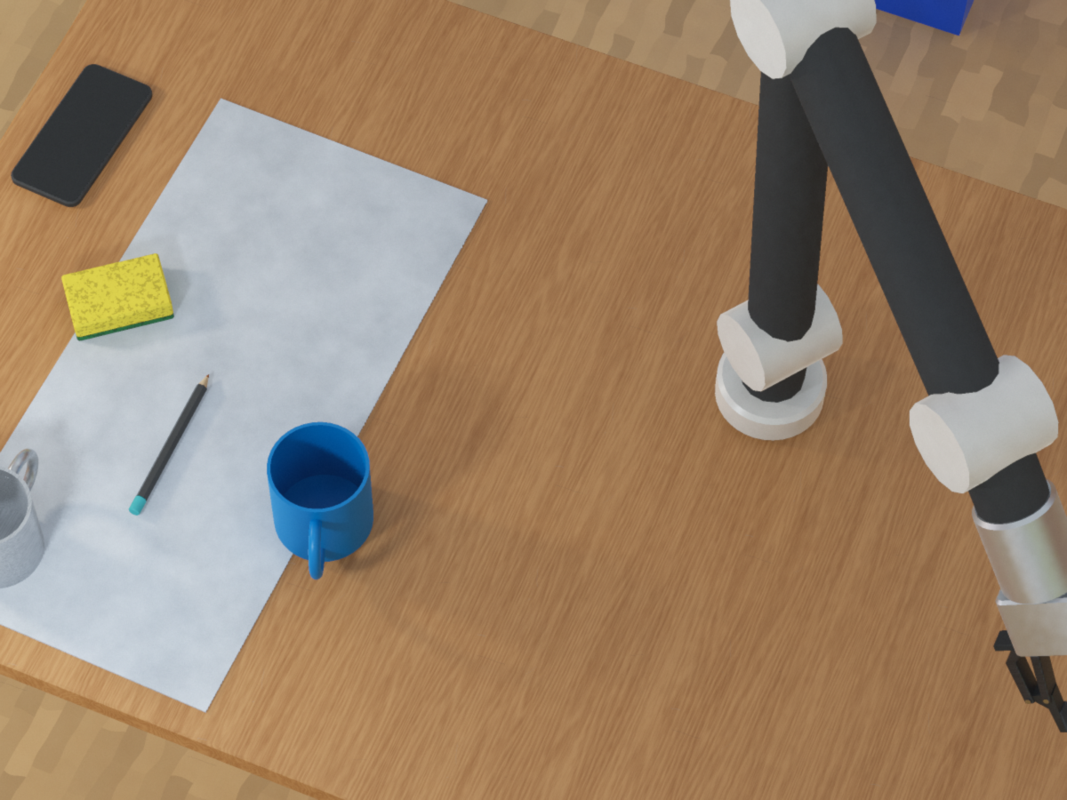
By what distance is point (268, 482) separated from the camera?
2.347m

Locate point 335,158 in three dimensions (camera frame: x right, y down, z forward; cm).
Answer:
(-18.2, -22.2, 261.8)

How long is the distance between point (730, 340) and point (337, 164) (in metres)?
0.437

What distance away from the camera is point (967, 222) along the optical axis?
259.3 centimetres

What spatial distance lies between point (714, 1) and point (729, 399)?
4.656ft

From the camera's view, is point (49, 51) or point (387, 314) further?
point (49, 51)

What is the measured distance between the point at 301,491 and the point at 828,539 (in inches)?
17.77

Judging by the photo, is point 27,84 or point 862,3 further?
point 27,84

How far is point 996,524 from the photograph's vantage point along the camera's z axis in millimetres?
2073

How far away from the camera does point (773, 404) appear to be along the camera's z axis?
2.455m

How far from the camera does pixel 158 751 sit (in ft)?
10.602

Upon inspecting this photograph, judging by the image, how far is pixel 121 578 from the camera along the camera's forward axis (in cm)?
240.1

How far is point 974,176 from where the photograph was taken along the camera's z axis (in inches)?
143.28

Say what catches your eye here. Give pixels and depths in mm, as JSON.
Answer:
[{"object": "phone", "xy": [81, 135], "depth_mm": 2620}, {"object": "pencil", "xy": [168, 447], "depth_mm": 2453}]

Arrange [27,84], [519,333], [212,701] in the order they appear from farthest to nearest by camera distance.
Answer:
[27,84] > [519,333] > [212,701]

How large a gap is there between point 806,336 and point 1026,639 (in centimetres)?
36.5

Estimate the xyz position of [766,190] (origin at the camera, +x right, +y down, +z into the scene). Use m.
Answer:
(0.181, -0.163, 2.218)

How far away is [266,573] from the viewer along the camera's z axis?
240.5cm
